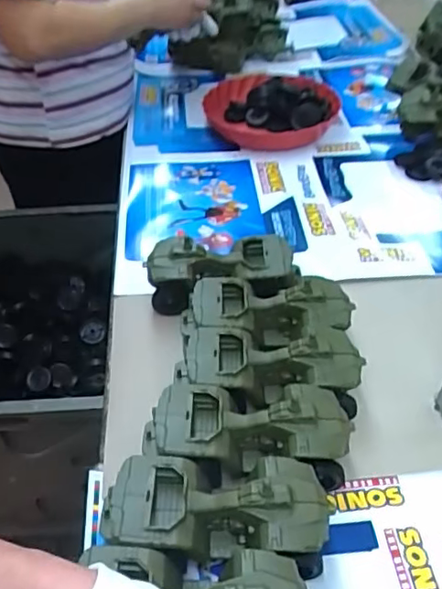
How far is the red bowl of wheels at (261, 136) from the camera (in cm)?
106.3
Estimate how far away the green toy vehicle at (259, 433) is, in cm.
54.0
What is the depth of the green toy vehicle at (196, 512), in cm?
48.6
